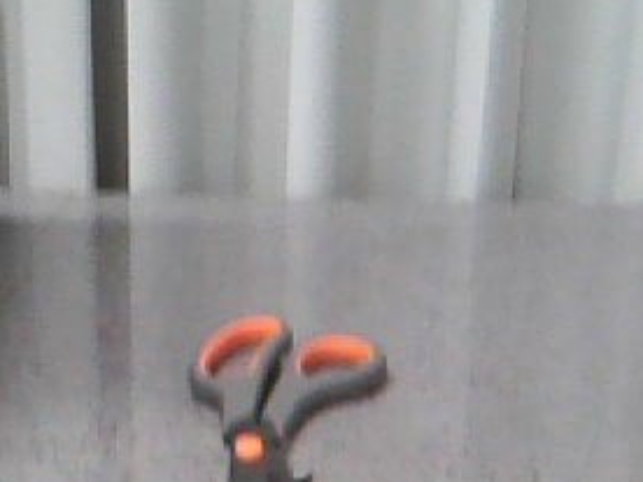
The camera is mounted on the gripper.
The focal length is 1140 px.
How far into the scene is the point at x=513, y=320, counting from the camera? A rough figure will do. 56 centimeters
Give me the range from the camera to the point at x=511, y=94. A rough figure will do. 78 centimeters
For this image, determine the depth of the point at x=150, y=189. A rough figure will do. 79 centimeters
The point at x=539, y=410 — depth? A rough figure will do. 46 centimeters
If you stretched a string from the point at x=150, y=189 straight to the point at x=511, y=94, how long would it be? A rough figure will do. 25 centimeters
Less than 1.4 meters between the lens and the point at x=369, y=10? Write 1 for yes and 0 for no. 1
